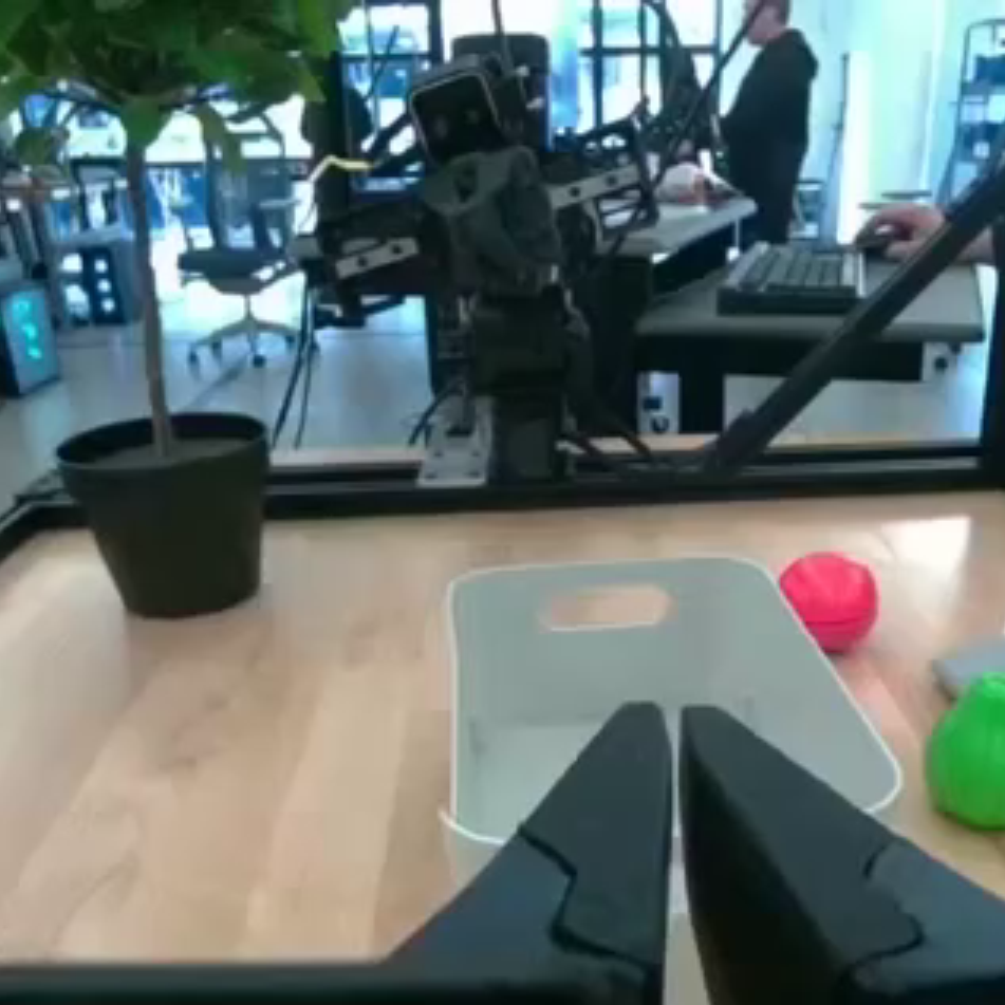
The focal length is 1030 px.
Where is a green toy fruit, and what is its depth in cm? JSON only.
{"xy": [990, 743], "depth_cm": 38.7}
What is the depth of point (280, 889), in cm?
38.0
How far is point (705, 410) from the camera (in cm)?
114.2
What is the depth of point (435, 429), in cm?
84.6
